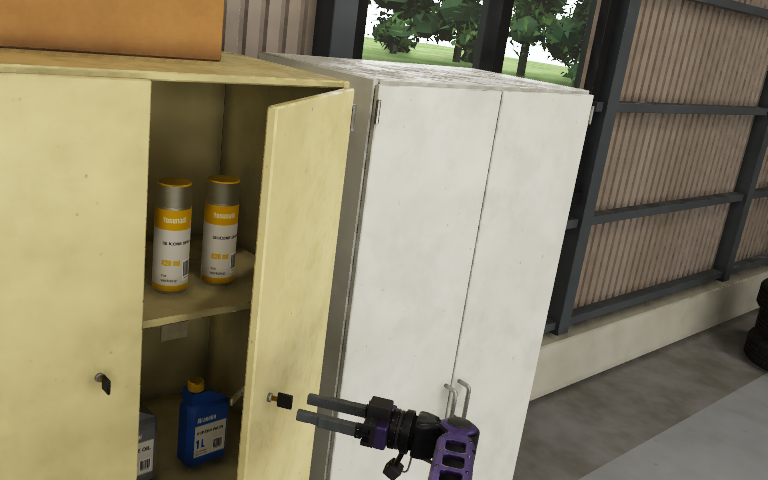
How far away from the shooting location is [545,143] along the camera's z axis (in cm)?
195.1

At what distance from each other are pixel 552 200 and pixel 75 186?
1.34m

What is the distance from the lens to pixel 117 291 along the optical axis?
1.18m

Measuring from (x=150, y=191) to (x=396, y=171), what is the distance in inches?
21.80

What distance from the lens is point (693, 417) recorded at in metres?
3.96

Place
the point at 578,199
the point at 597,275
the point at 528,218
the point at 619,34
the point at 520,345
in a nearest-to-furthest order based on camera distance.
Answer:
1. the point at 528,218
2. the point at 520,345
3. the point at 619,34
4. the point at 578,199
5. the point at 597,275

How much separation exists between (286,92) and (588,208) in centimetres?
258.0

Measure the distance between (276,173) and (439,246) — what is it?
2.635ft

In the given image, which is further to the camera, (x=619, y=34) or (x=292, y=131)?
(x=619, y=34)

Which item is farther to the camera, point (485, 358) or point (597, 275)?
point (597, 275)

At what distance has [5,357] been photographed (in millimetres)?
1092

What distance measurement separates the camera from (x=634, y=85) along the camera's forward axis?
12.826 ft

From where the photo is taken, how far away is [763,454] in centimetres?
368.4

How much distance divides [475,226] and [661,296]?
339.6 centimetres

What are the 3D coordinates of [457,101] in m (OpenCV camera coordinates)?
(0.167, -0.316, 1.675)

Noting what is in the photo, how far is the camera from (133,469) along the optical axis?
4.288 ft

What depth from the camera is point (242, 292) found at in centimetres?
145.6

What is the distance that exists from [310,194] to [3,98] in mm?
471

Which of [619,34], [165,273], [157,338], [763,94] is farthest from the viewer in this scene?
[763,94]

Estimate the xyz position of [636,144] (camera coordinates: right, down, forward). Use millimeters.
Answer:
(1408, -533, 4101)

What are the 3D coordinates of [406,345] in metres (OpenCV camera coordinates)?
(0.056, 0.262, 1.823)

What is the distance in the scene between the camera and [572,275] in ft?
12.70

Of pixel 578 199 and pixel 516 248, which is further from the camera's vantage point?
pixel 578 199
